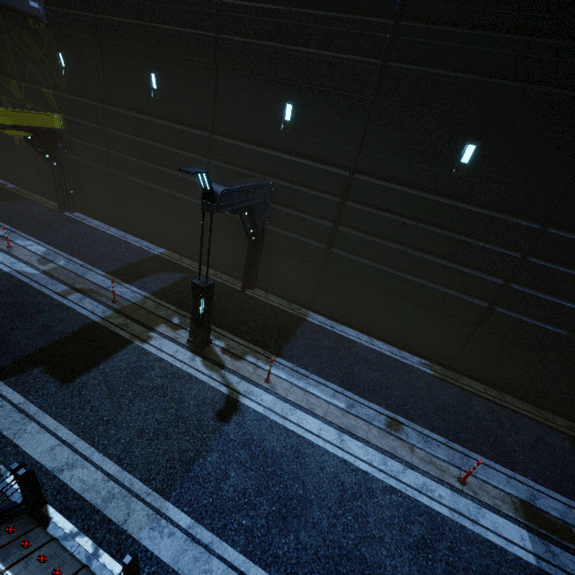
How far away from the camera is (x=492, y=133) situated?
8258 millimetres

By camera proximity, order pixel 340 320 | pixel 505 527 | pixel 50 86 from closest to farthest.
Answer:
pixel 505 527
pixel 340 320
pixel 50 86

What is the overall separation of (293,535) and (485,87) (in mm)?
11810

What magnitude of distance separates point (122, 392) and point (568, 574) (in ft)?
36.1

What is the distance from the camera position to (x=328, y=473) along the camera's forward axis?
691 cm

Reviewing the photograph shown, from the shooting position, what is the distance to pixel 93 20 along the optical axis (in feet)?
38.7

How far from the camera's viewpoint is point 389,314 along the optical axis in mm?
11633

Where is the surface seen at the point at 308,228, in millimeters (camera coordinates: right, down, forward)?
(837, -2333, 11398)

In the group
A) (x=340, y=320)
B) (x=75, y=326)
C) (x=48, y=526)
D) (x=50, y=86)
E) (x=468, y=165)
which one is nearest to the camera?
(x=48, y=526)

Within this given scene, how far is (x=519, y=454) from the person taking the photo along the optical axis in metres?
8.57

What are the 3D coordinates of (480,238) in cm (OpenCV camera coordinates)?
(627, -159, 936)

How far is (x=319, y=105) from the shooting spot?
9781mm

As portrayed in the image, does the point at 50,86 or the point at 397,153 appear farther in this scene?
the point at 50,86

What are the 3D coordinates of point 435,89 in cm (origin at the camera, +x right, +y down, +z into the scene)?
(423, -567, 823)

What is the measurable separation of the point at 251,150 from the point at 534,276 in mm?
10595

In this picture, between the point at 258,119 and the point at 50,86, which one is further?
the point at 50,86

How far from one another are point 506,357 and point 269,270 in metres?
9.77

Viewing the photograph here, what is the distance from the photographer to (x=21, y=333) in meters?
8.56

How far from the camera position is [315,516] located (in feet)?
20.0

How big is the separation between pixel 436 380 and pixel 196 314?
8924 millimetres

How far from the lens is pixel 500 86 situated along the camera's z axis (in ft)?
25.2

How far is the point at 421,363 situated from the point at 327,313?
13.9 feet

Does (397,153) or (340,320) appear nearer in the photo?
(397,153)
